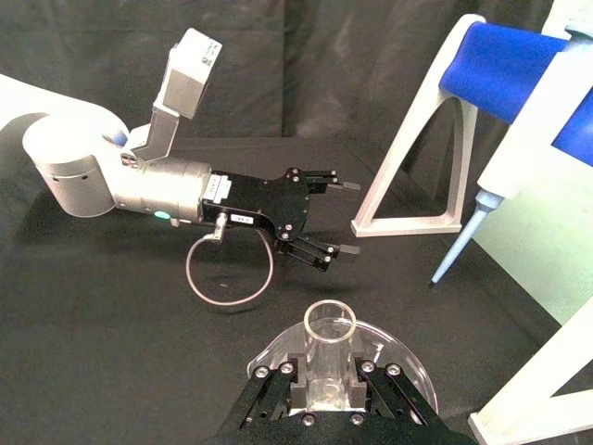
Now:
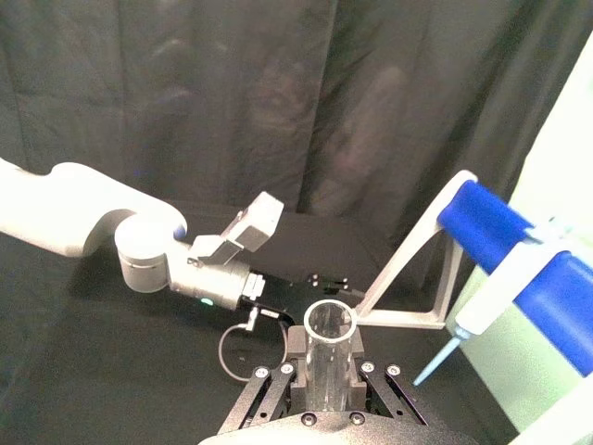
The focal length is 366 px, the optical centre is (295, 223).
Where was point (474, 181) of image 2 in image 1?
[483, 22]
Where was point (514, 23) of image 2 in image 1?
out of view
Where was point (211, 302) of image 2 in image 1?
[168, 215]
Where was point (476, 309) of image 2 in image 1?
[503, 163]
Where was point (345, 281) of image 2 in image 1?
[333, 174]
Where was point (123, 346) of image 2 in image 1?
[80, 287]
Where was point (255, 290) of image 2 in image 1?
[219, 192]
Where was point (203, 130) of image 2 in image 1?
[156, 48]
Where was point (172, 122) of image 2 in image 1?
[119, 43]
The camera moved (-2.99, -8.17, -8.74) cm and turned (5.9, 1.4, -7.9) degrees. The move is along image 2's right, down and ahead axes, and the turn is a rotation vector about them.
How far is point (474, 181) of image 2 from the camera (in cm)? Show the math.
Match in image 1: (483, 22)
Lens distortion: small
Without the rotation = (483, 22) rotated by (-5.9, -1.4, 7.9) degrees = (485, 96)
Shift in y = 96 - 181 = -85 px
Pixels from centre = 96 - 223 = -127 px
Depth = (focal length × move down - pixels from centre × move ahead) / shift = (366 × (-8.17) - (-127) × (-8.74)) / (-85) = (-2990.22 - 1109.98) / (-85) = -4100.2 / (-85) = 48.2 cm
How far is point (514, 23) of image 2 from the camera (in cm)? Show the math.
Match in image 1: out of view, so can't triangulate
Depth by eye ≈ 73.3 cm
